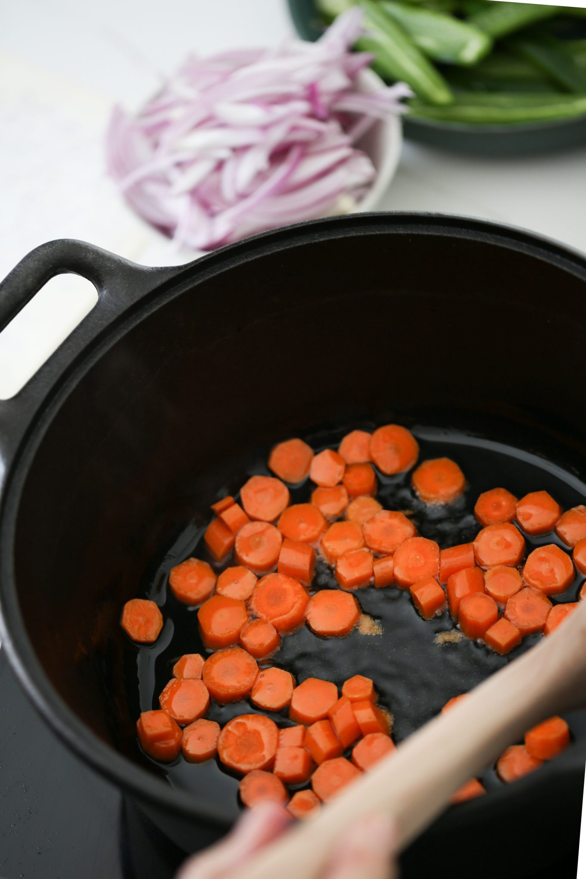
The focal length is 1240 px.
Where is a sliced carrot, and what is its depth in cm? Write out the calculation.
Location: (279, 601)
Endpoints: (258, 581), (301, 622)
Size in the image = √((301 − 258)² + (622 − 581)²) = 59 px
Real size ≈ 2.3 cm
Distance = focal length × real size / size in the image = 1240 × 2.3 / 59 = 48.3 cm
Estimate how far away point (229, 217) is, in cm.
56.4
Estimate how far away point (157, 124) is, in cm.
59.4
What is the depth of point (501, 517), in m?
0.490
